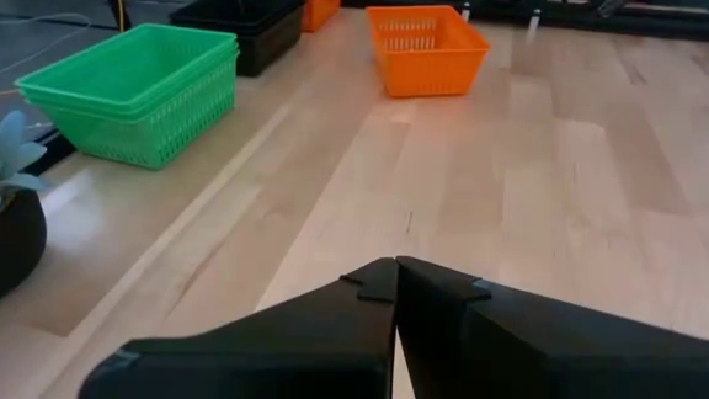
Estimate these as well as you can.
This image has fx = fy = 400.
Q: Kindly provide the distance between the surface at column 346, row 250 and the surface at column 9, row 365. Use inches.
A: 7.8
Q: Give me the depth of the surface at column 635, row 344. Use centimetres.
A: 4.5
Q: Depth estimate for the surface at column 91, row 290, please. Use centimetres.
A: 25.0
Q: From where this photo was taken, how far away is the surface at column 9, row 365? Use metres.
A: 0.212
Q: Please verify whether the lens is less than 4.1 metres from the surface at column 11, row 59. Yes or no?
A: yes
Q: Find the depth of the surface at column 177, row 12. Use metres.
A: 0.467
